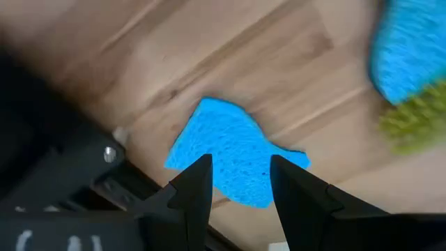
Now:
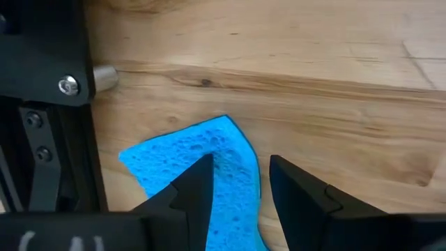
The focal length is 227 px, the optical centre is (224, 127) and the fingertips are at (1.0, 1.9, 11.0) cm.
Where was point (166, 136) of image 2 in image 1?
[180, 135]
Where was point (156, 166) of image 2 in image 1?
[189, 155]
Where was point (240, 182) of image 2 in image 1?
[239, 126]
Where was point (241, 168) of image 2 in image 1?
[234, 119]
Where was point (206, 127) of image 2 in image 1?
[197, 113]
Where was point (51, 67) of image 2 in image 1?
[93, 152]
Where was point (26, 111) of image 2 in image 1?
[99, 185]
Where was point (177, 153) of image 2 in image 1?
[194, 139]
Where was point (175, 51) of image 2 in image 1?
[144, 91]
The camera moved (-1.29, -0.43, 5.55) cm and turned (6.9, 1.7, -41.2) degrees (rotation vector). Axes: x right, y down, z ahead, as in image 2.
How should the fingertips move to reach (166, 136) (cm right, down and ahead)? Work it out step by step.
Same point in image 1: (180, 135)
Lens distortion: small
Corrected for the turn = (180, 135) rotated by (-6.9, -1.7, 41.2) degrees = (170, 127)
Disparity in y = 127 − 136 = -9 px, too small to triangulate
Depth ≈ 12.8 cm
Right of the camera = (x − centre x) × depth / focal length = (166 − 224) × 12.8 / 227 = -3.3 cm
Down from the camera = (y − centre y) × depth / focal length = (136 − 127) × 12.8 / 227 = 0.5 cm
Offset = (right, down, depth) − fingertips = (-3.3, 0.5, 12.8) − (1.0, 1.9, 11.0) = (-4.3, -1.4, 1.8) cm
Between the fingers? no
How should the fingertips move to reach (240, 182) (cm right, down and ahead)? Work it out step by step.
Same point in image 1: (239, 126)
Lens distortion: small
Corrected for the turn = (239, 126) rotated by (-6.9, -1.7, 41.2) degrees = (220, 159)
Disparity in y = 159 − 182 = -23 px
Pixels from centre = 159 − 127 = 32 px
Depth = (focal length × move down − pixels from centre × move ahead) / disparity = (227 × (-0.43) − 32 × 5.55) / (-23) = (-97.61 − 177.6) / (-23) = -275.21 / (-23) = 12.0 cm
Right of the camera = (x − centre x) × depth / focal length = (240 − 224) × 12.0 / 227 = 0.8 cm
Down from the camera = (y − centre y) × depth / focal length = (182 − 127) × 12.0 / 227 = 2.9 cm
Offset = (right, down, depth) − fingertips = (0.8, 2.9, 12.0) − (1.0, 1.9, 11.0) = (-0.2, 1.0, 1.0) cm
Between the fingers? maybe
